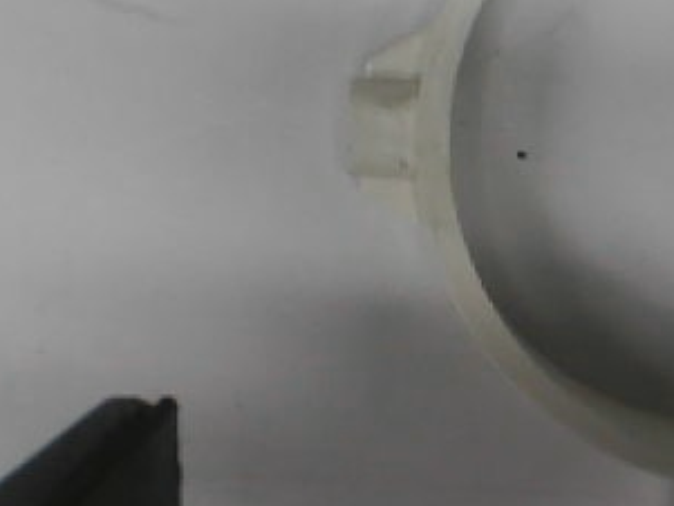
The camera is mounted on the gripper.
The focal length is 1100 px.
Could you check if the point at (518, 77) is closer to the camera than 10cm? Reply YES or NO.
NO
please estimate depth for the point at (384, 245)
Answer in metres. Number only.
0.204
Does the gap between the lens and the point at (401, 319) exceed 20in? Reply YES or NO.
NO
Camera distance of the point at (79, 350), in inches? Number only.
8.2
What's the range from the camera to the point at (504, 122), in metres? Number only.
0.200
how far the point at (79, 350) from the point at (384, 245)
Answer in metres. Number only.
0.059
